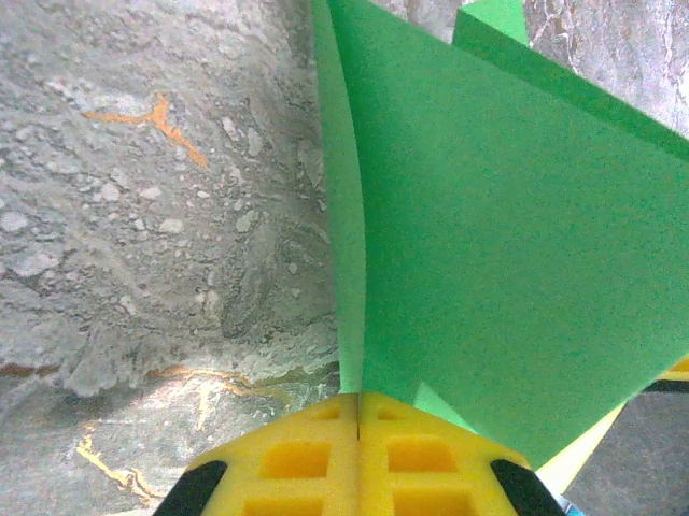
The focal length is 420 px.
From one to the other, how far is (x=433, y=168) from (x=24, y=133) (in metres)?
0.069

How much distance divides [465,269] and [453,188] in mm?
16

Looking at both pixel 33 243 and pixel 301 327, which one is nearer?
pixel 33 243

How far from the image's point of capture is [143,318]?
84mm

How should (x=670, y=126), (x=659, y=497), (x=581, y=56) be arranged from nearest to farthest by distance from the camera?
(x=659, y=497)
(x=581, y=56)
(x=670, y=126)

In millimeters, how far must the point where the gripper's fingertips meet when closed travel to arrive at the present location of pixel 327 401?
13

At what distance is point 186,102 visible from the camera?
0.078 m

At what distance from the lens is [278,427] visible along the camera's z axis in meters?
0.073

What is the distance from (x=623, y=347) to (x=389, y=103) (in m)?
0.063

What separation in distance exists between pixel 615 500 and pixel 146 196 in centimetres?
13.8

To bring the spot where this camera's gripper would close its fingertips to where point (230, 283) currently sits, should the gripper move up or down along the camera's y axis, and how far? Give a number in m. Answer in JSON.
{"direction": "up", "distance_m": 0.029}

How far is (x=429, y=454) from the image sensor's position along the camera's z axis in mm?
70

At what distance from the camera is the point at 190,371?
9.5 centimetres

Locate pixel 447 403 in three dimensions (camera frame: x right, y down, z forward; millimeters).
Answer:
(22, 33, 95)

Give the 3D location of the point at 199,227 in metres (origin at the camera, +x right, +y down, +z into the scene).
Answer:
(-0.031, -0.006, 0.086)

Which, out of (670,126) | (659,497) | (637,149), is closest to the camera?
(637,149)

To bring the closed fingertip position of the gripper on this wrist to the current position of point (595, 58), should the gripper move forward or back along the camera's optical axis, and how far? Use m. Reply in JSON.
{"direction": "forward", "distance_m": 0.079}

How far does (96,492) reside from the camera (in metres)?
0.089

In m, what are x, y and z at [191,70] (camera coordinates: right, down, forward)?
(-0.029, -0.034, 0.076)

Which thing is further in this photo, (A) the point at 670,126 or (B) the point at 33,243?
(A) the point at 670,126

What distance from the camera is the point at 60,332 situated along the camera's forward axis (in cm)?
7.6

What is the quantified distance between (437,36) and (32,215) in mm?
102

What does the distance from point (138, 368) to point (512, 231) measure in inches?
3.12

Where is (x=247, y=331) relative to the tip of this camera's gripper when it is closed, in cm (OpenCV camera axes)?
(-2.6, -1.7, 0.9)

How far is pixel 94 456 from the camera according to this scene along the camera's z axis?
87mm

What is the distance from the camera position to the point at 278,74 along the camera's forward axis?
0.087 m
